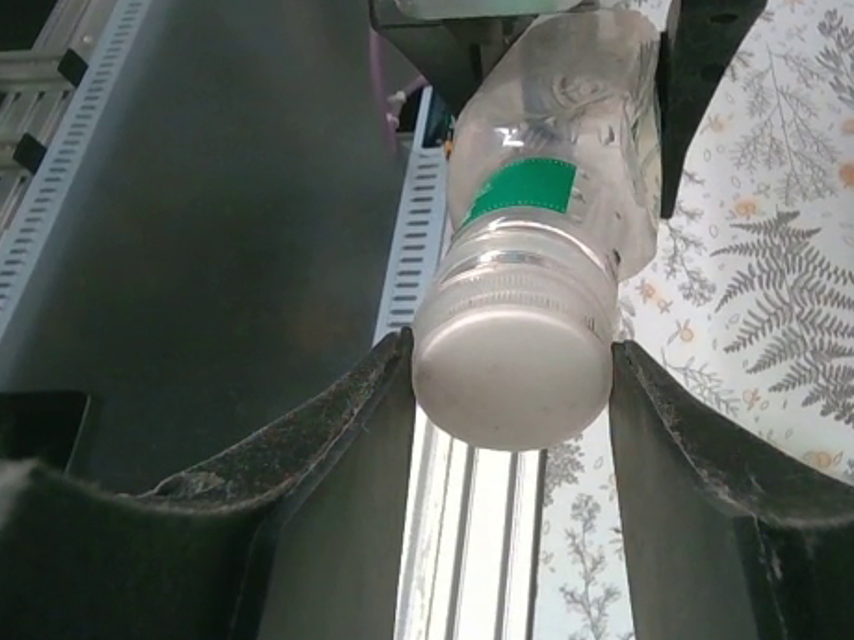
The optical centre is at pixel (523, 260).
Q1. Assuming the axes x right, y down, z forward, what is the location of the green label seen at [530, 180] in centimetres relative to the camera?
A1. (0.2, -1.8, 16.9)

